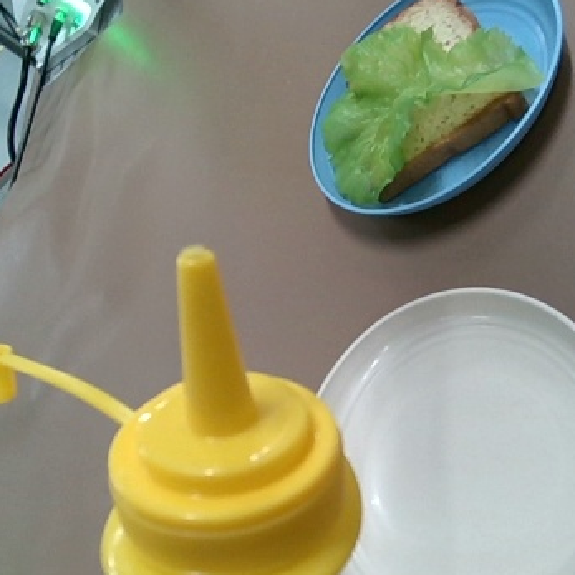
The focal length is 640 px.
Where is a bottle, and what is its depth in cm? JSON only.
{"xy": [222, 499], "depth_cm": 9.5}
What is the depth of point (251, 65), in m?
0.66
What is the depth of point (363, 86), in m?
0.46
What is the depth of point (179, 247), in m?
0.63
